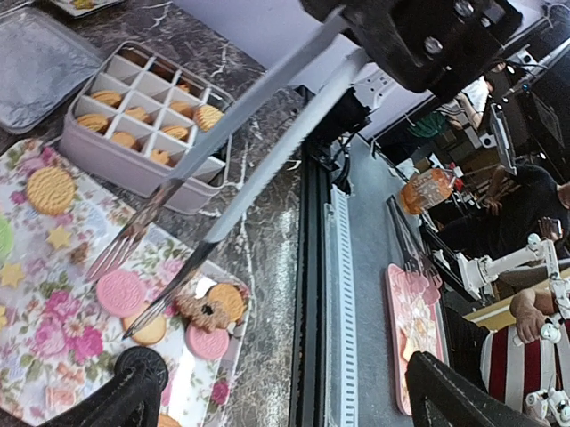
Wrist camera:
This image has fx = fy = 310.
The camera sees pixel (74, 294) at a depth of 21.1cm.
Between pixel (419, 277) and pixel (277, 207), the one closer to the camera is pixel (277, 207).
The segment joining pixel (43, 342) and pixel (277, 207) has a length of 35.2cm.
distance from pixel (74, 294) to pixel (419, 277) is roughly 62.4cm
